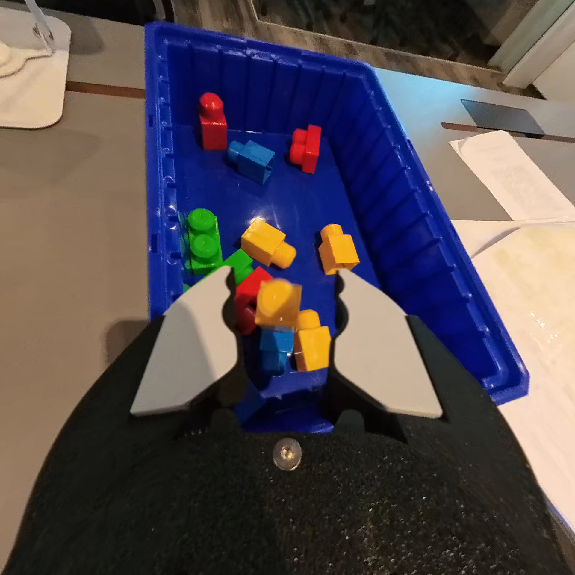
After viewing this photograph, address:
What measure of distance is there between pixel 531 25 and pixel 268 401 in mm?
4305

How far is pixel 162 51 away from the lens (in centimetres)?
25.0

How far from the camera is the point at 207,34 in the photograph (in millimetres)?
263

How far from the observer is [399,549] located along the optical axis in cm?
3.7

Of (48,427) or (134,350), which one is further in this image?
(48,427)

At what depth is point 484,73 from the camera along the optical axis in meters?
2.674

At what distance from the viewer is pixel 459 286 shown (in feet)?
0.740

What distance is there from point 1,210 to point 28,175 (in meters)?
0.048

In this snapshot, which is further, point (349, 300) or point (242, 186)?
point (242, 186)

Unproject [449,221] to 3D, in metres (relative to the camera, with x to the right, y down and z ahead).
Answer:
(0.163, -0.067, 0.242)

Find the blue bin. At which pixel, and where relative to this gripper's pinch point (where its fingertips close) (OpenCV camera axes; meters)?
(435, 224), offset (0.155, -0.056, 0.107)

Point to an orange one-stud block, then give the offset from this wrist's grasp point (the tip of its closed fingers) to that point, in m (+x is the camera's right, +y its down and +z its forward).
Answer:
[278,303], offset (-0.006, 0.021, 0.030)

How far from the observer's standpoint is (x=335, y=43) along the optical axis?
211.3 cm

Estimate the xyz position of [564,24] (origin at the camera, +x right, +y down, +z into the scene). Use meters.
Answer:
(2.614, -2.486, 2.280)

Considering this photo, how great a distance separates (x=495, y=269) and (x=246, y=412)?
41.1 centimetres

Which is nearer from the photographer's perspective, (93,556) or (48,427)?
(93,556)

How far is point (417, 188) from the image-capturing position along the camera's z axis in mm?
265

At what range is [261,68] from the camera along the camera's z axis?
29.4cm

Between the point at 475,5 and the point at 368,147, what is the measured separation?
3.918 m
